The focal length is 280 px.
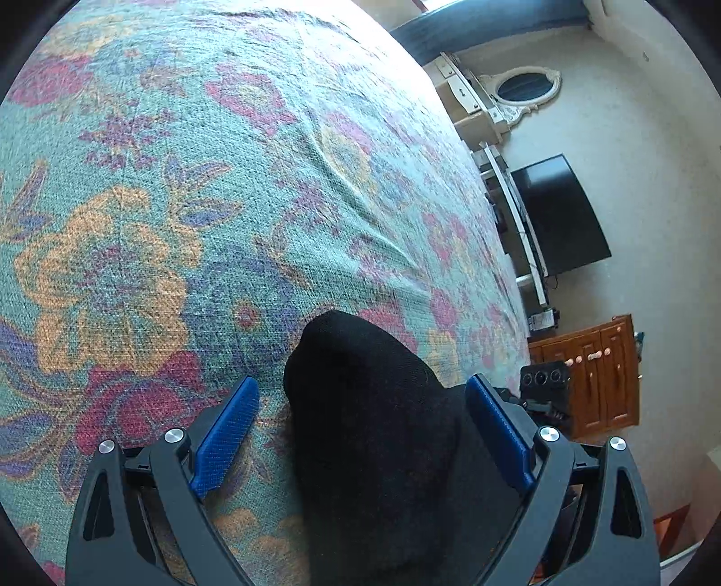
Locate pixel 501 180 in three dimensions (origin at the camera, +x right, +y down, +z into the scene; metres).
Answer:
(1.036, -0.896, 1.703)

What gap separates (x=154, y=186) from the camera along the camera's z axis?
8.7 centimetres

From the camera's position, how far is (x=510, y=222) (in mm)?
1758

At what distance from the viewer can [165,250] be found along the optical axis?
0.286 ft

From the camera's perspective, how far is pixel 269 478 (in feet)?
0.31

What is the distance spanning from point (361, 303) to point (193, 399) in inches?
4.70

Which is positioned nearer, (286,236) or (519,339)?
(286,236)

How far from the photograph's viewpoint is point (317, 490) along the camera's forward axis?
99 millimetres

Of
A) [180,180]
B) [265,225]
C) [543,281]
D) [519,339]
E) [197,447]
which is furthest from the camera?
[543,281]

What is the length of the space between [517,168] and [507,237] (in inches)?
29.97

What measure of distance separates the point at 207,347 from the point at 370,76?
0.50 m

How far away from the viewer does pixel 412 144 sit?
386 mm

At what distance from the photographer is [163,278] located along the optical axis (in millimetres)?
84

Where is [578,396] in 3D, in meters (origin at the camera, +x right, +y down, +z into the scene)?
(1.257, 0.546, 1.150)

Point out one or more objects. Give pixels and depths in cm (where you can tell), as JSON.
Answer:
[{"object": "dark TV", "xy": [559, 217], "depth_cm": 146.4}, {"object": "wooden cabinet", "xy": [595, 374]}, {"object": "floral bedspread", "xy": [180, 189], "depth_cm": 9.7}]

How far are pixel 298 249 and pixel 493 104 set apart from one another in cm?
283.8

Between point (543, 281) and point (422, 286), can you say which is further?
point (543, 281)

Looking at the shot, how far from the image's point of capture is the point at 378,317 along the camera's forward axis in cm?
19.2
